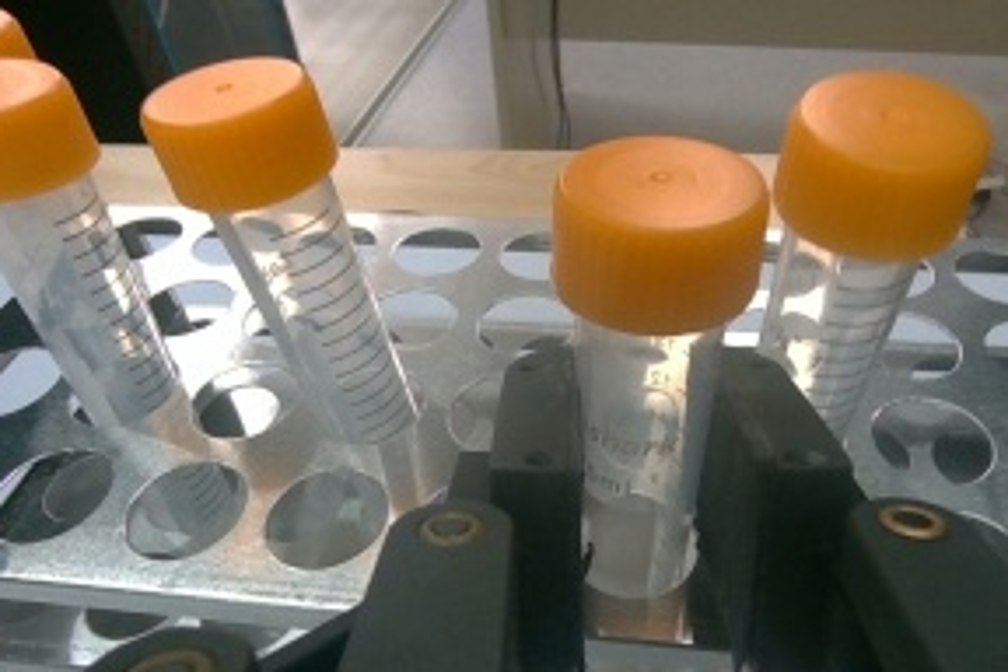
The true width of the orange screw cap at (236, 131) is 0.8 inches.
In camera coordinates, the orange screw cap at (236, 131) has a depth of 3.5 inches.
